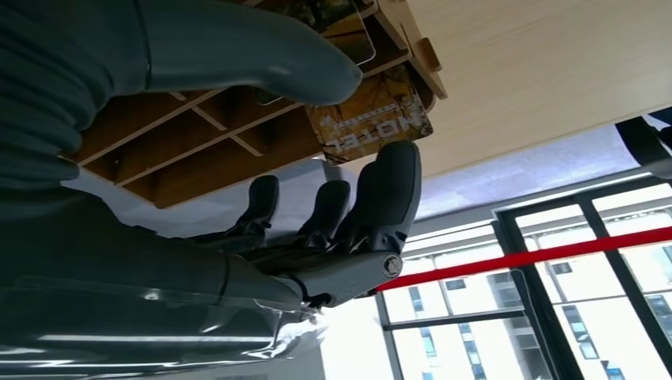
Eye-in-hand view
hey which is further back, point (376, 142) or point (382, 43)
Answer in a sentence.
Point (376, 142), it's more distant.
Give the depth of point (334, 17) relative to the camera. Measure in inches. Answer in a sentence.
It's roughly 4.8 inches from the lens.
